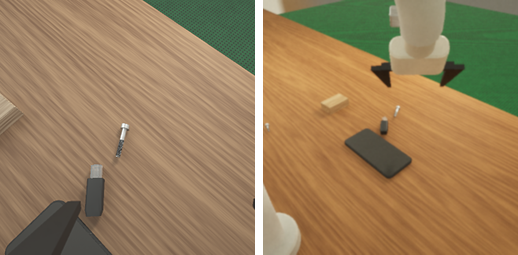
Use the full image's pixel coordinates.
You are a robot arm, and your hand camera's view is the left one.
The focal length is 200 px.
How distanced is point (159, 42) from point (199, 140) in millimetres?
164

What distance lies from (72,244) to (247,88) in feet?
0.94

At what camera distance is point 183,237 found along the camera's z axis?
210 mm

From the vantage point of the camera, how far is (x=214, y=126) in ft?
0.83

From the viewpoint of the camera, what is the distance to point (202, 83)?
27.9 centimetres

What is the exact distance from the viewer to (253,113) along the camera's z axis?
25.6cm

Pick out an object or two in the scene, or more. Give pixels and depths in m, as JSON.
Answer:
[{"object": "plug", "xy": [95, 192], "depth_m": 0.221}, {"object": "bolt", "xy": [122, 139], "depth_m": 0.247}]

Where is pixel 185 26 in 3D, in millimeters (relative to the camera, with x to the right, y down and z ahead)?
(428, -730, 1441)

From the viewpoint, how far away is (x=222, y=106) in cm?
26.3

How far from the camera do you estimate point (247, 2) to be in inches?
59.06

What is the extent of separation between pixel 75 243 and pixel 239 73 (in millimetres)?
296

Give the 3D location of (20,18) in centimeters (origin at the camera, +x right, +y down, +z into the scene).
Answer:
(-16.5, -17.0, 34.3)

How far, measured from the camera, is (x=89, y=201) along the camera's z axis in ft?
0.71

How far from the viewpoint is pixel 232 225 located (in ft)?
0.69
